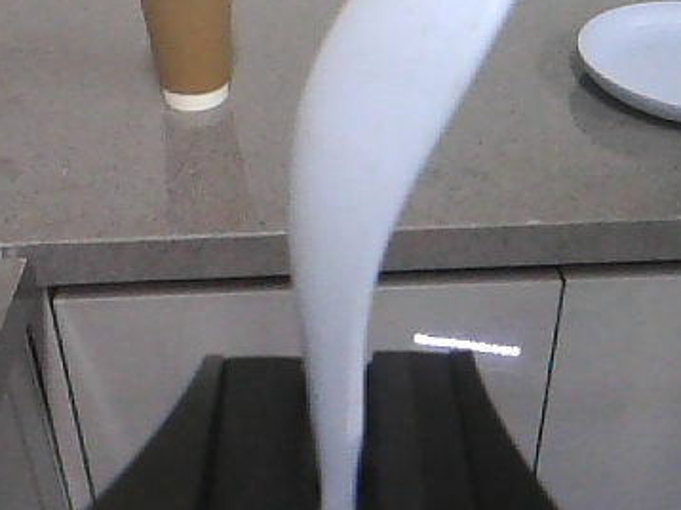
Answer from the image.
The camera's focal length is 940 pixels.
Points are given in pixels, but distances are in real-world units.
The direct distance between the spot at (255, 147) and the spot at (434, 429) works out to 68 cm.
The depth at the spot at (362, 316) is 11 cm.
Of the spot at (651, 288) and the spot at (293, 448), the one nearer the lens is the spot at (293, 448).
